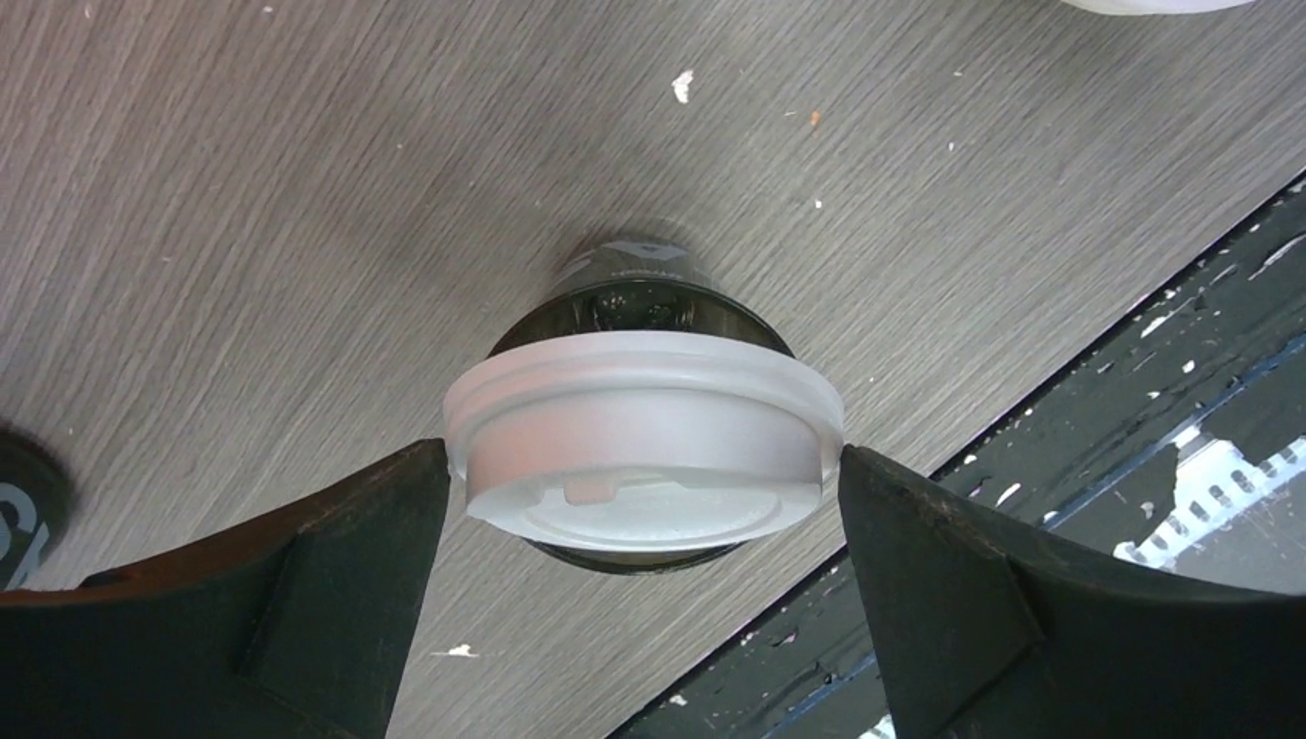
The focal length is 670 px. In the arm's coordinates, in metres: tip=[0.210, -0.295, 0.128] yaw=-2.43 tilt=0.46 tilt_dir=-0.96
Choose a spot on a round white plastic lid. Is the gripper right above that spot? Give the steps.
Round white plastic lid: pixel (646, 439)
Going straight down, the gripper lands at: (641, 453)
Gap right in the picture ≈ 0.000 m
Gap up in the picture ≈ 0.018 m
Picture right, in the arm's axes = (cos(yaw), sin(yaw)) = (cos(-2.43), sin(-2.43)) = (-0.757, -0.653)
Picture up, in the arm's axes = (-sin(yaw), cos(yaw)) = (0.653, -0.757)
Move = gap right × picture right + gap up × picture up = 0.000 × (-0.757, -0.653) + 0.018 × (0.653, -0.757) = (0.012, -0.014) m
New position = tip + move = (0.210, -0.295) + (0.012, -0.014) = (0.222, -0.309) m
Length of the move = √(0.012² + (-0.014)²) = 0.018 m
Lined up (within 0.02 m)? 0.018 < 0.02, so yes
